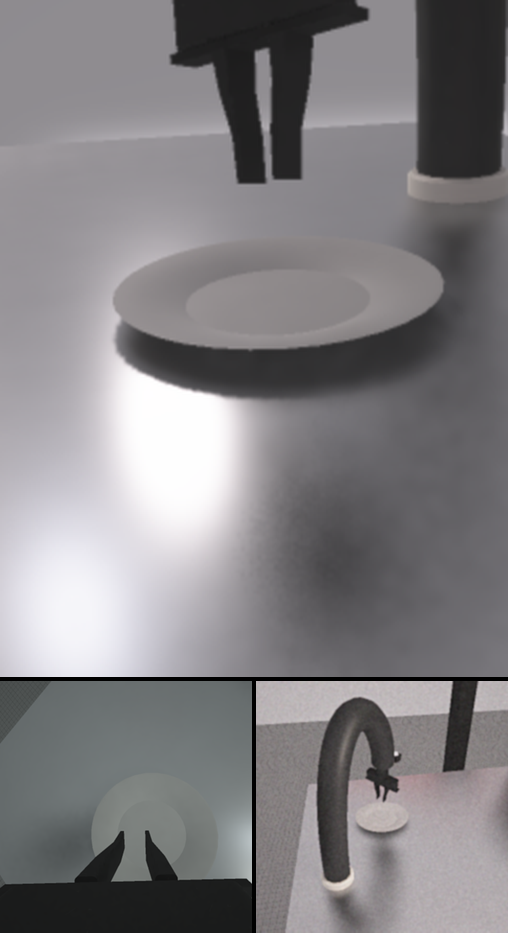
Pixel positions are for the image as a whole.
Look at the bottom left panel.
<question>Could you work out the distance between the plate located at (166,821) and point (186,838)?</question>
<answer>1.6 inches</answer>
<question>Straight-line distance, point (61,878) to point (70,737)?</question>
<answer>10.5 inches</answer>
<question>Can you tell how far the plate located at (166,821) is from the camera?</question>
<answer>8.2 inches</answer>
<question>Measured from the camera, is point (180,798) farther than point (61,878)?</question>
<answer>No</answer>
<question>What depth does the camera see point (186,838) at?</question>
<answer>7.8 inches</answer>
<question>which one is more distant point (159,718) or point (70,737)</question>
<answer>Point (70,737)</answer>
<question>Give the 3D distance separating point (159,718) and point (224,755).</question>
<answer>4.8 inches</answer>
